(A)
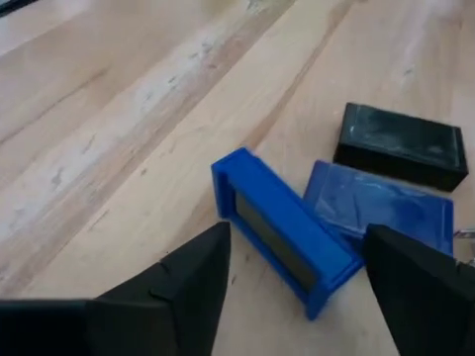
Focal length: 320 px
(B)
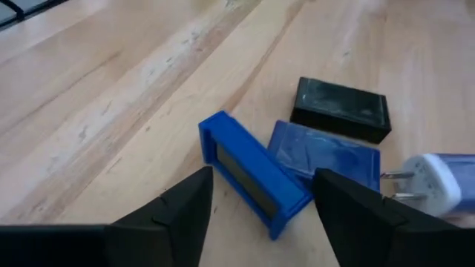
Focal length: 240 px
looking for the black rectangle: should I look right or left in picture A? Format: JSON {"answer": "right"}
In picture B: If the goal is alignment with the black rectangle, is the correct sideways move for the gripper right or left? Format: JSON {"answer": "right"}
